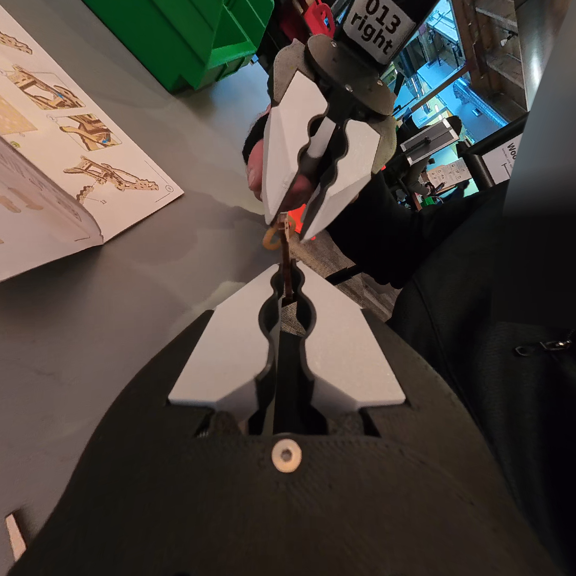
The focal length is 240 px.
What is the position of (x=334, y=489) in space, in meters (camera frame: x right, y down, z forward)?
(0.009, 0.037, 0.045)

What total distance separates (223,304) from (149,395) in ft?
0.134

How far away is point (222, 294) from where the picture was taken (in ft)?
0.674

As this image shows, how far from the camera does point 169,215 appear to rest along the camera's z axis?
197mm

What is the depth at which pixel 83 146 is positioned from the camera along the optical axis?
0.164 meters

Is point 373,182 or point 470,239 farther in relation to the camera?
point 373,182

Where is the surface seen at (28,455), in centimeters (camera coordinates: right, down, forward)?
(-10.7, 6.9, 10.0)

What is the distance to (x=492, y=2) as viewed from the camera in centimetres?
389.8

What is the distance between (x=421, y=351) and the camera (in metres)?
0.208

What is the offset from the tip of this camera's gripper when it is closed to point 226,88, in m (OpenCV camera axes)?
(-0.090, -0.275, 0.201)

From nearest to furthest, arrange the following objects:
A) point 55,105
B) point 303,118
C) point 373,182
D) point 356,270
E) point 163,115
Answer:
point 303,118, point 55,105, point 163,115, point 373,182, point 356,270

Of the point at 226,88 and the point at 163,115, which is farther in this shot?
the point at 226,88

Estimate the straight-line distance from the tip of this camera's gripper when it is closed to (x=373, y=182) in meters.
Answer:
0.196

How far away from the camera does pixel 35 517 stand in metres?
0.095

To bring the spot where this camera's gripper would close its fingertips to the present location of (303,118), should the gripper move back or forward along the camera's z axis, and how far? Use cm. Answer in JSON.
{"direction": "back", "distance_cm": 1.9}

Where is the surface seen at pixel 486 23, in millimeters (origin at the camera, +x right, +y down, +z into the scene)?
(3388, -4521, 4131)

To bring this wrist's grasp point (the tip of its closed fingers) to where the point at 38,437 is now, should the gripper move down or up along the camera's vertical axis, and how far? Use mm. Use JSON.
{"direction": "down", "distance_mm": 80}

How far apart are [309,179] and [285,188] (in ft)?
0.252

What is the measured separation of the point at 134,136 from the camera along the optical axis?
19.9cm

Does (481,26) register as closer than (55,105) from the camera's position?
No

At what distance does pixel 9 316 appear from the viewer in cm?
11.1

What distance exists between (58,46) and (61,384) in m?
0.242

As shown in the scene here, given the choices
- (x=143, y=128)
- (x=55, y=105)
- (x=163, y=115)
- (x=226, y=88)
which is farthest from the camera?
(x=226, y=88)

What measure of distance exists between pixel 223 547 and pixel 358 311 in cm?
7.4

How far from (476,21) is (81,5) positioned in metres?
6.790

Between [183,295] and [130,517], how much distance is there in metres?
0.151

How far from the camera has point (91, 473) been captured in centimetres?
5.0
